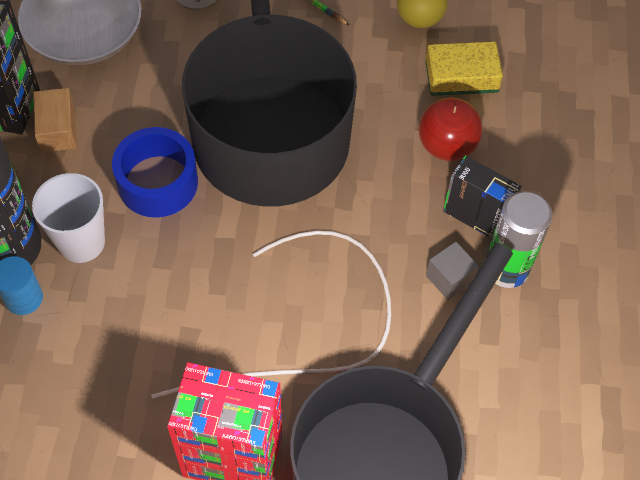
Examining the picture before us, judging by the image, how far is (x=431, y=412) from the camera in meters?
1.122

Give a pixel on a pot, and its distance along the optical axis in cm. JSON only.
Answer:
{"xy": [270, 107], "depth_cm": 135.8}

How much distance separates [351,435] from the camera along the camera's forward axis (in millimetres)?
1153

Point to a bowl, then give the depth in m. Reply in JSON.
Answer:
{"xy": [78, 28], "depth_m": 1.413}

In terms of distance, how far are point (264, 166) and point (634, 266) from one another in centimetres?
44.6

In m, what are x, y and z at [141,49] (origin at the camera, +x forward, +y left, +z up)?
(1.404, 0.231, 0.246)

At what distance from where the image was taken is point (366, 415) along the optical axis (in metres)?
1.164

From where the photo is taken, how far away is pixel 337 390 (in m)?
1.119

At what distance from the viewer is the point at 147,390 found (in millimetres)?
1178

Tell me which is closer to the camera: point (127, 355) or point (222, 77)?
point (127, 355)

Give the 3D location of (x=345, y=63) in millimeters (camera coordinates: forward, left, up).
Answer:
(1273, -30, 207)

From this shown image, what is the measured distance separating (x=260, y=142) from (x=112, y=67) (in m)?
0.225

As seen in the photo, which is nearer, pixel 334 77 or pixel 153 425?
pixel 153 425

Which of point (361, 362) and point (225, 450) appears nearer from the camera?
point (225, 450)

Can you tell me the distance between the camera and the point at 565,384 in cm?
119.1

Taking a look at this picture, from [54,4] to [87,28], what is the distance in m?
0.056

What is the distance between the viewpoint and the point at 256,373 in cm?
118.5

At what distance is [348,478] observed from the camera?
3.710ft

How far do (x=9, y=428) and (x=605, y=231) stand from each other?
713 millimetres
